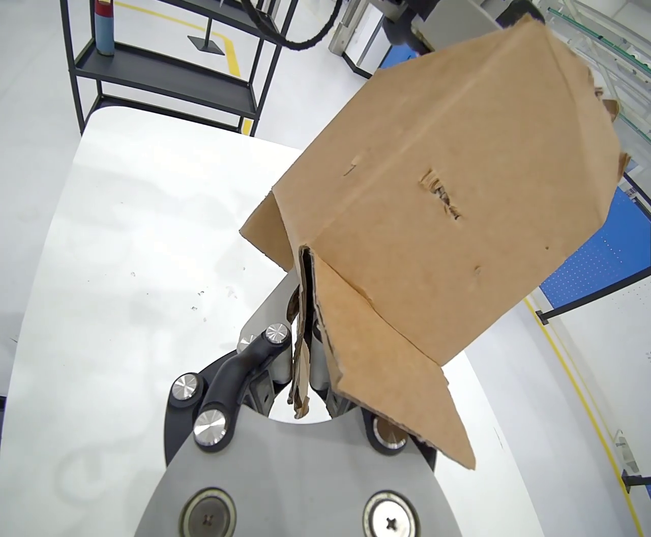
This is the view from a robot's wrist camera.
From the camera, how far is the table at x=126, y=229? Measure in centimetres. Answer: approximately 30.1 centimetres
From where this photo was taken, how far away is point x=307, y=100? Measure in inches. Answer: approximately 91.8 inches
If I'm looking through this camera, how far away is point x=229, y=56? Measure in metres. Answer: approximately 2.197 metres
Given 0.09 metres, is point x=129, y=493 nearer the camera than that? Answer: no
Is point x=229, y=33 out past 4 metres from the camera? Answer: no
